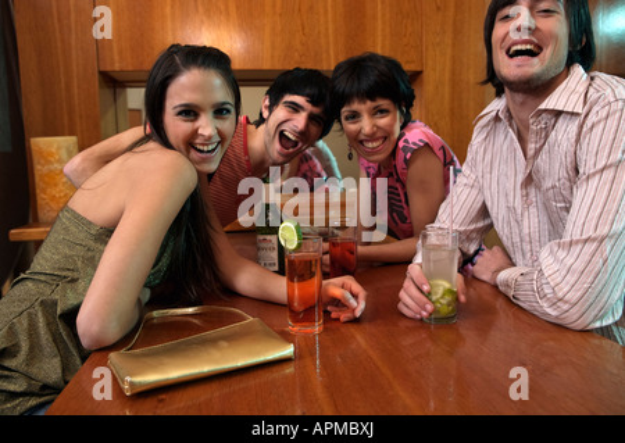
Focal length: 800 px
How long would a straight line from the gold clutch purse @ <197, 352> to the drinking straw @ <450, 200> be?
The Euclidean distance from the gold clutch purse @ <197, 352> to the drinking straw @ <450, 200> measures 0.53 meters.
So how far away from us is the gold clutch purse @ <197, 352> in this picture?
Seen from the camera, the gold clutch purse @ <197, 352> lies at a depth of 1.04 meters.
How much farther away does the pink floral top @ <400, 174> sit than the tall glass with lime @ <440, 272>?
Along the optical axis, the pink floral top @ <400, 174> is offset behind the tall glass with lime @ <440, 272> by 0.66 meters.
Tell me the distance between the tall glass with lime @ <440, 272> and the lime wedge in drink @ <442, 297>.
distance from the tall glass with lime @ <440, 272> to the lime wedge in drink @ <442, 297> is roughly 0.05 meters
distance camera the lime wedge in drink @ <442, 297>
The distance between the lens and the lime wedge in drink @ <442, 297> is 1.20 meters.
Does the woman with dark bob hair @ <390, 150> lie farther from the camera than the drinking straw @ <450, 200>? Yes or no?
Yes
